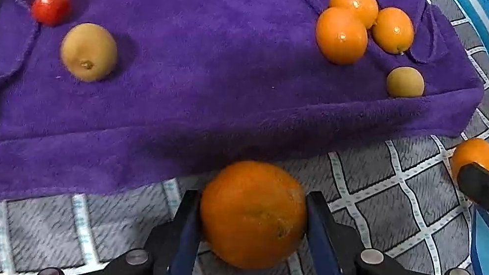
Q: Would a robot be mistaken if it reported that the small red fruit at 51,7 appears left of the round orange at 254,216 in the camera image?
A: no
Q: Starting your eye at the round orange at 254,216 in the image and moving it to the small red fruit at 51,7, does your gaze move left or right?
A: left
